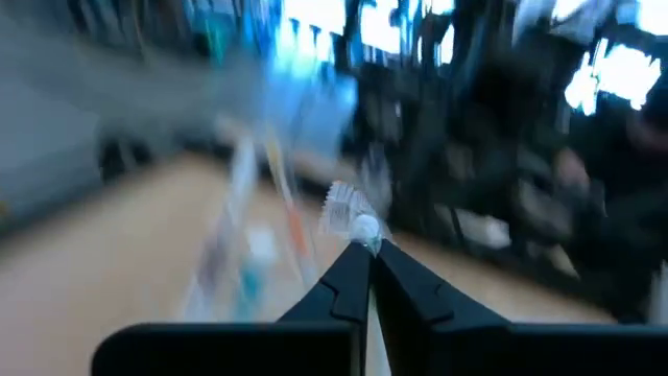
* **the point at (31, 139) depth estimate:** 70.9 inches.
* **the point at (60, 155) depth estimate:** 67.5 inches.
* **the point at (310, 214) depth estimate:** 19.2 inches.
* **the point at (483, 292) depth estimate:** 18.1 inches.
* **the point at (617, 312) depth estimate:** 20.2 inches.
